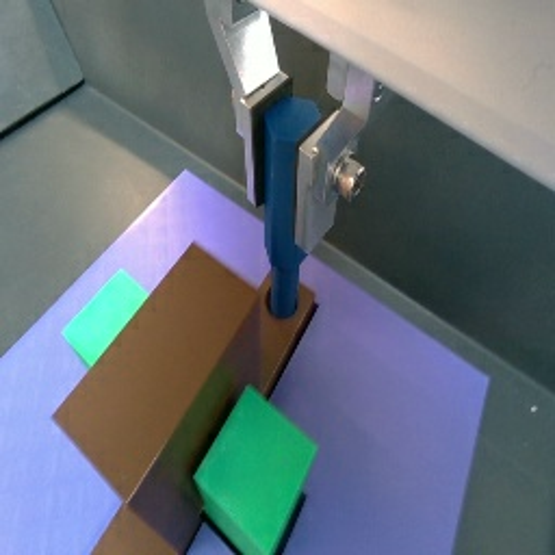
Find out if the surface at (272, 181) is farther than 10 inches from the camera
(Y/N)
N.

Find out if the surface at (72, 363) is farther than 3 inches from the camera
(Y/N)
Y.

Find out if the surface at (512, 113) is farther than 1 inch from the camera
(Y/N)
Y.

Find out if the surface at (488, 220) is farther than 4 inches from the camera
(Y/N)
Y.

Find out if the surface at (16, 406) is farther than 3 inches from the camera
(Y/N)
Y.

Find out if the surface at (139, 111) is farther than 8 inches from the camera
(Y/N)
Y.

